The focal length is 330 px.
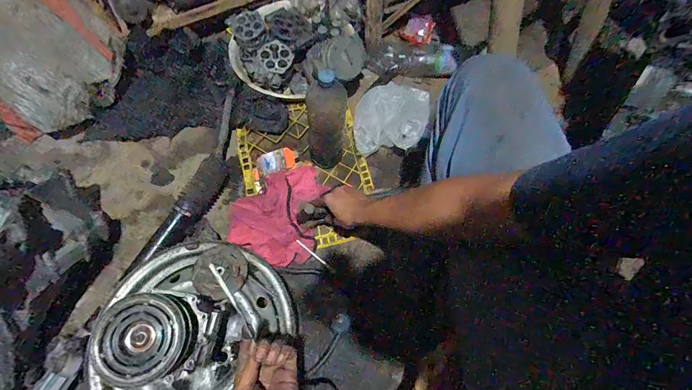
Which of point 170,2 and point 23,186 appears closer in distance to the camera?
point 23,186

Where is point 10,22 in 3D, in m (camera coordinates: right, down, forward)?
(-0.792, -0.407, 0.761)

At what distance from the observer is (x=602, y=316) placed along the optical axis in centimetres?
36.0

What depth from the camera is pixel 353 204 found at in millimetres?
630

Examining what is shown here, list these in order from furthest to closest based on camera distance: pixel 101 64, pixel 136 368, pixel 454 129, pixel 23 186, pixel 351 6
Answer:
1. pixel 351 6
2. pixel 101 64
3. pixel 23 186
4. pixel 454 129
5. pixel 136 368

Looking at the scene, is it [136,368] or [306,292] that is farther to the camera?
[306,292]

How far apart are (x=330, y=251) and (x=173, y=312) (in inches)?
15.60

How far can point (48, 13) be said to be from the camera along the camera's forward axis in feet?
2.624

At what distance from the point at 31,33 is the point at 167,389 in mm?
865

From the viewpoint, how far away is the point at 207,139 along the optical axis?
34.33 inches

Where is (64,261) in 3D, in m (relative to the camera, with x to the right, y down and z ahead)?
(-0.524, 0.124, 0.603)

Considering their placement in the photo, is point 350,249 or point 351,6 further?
point 351,6

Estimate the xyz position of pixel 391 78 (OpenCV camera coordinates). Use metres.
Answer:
(0.132, -0.339, 0.960)

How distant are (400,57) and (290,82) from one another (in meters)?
0.320

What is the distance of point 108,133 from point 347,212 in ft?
2.252

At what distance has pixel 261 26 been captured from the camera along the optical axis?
34.36 inches

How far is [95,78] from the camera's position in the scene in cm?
80.9

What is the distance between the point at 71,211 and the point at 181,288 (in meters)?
0.282

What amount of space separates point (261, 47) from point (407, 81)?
41.8cm

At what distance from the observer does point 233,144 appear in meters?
0.857

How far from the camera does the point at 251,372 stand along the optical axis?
39.5 centimetres

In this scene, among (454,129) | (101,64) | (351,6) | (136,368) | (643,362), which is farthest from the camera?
(351,6)

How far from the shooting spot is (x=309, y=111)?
90.0cm
